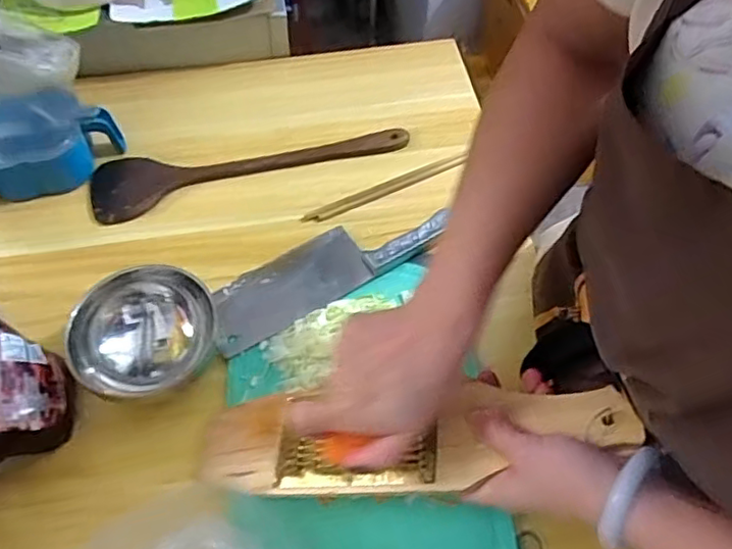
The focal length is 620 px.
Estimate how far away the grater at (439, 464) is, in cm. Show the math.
Opposite edges: (204, 459), (643, 426)
Actual size: about 33.8 cm
Size in the image = sqrt((643 - 204)^2 + (459 - 426)^2) = 440 px
Depth = focal length * actual size / size in the image = 620 * 33.8 / 440 = 47.6 cm
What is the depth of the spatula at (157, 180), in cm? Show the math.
Opposite edges: (91, 211), (401, 129)
Actual size: about 38.5 cm
Size in the image = sqrt((401 - 91)^2 + (211 - 129)^2) = 321 px
Depth = focal length * actual size / size in the image = 620 * 38.5 / 321 = 74.4 cm
